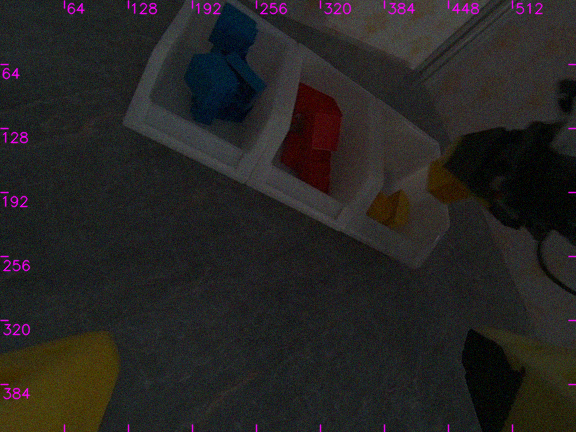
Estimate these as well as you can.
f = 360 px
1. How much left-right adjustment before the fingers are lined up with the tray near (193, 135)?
Left 86 mm.
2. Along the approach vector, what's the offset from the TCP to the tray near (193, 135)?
248 mm.
